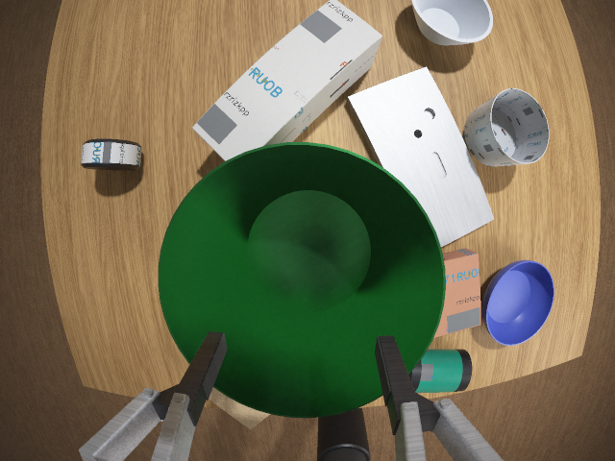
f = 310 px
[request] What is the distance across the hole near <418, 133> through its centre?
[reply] 1.1cm
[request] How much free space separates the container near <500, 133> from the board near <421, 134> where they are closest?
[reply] 1.1cm
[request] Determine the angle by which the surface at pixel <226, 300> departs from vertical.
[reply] 11°
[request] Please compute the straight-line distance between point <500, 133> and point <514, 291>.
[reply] 23.0cm
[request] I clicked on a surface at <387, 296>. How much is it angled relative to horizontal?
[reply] 79°
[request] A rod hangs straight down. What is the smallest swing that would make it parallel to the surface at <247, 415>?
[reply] 90°
